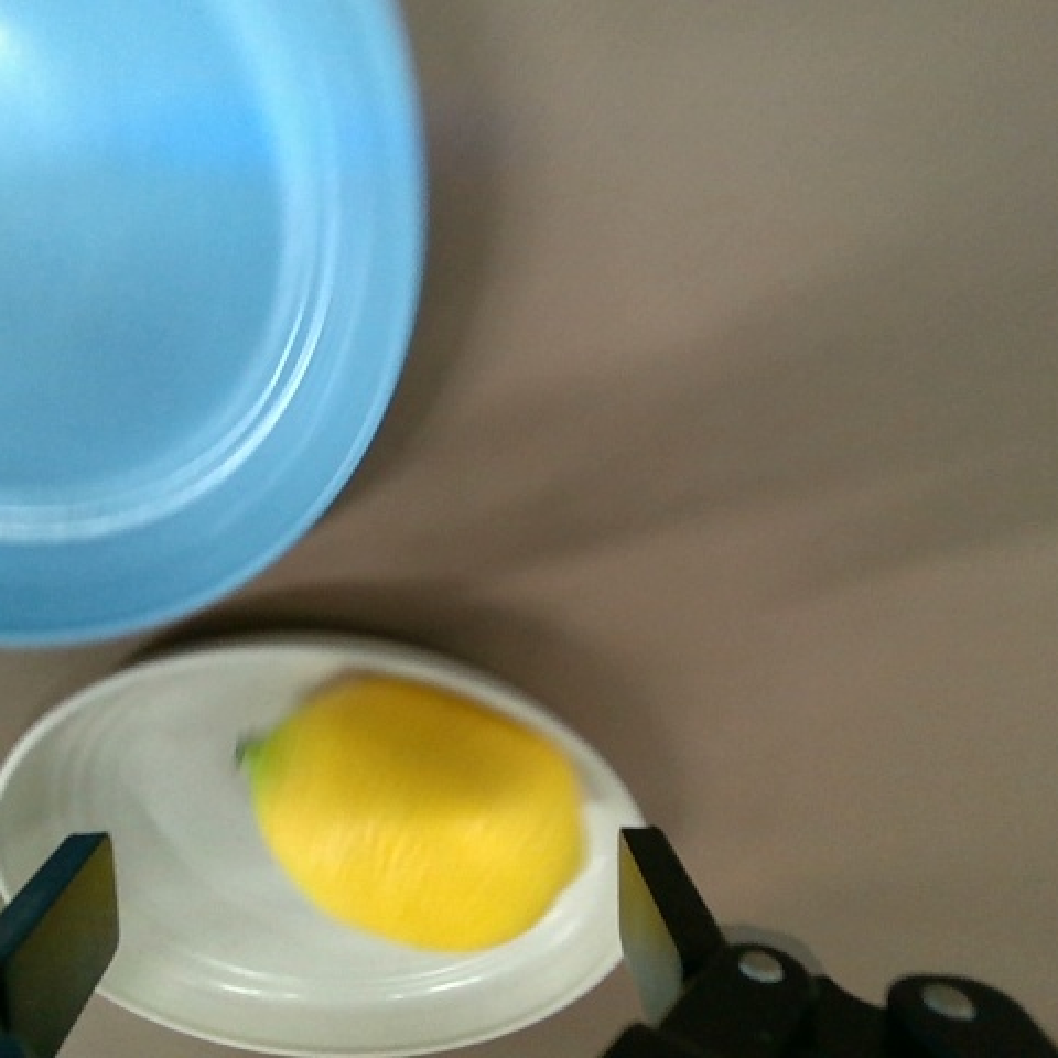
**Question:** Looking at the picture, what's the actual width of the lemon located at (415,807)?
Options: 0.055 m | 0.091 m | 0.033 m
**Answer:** 0.091 m

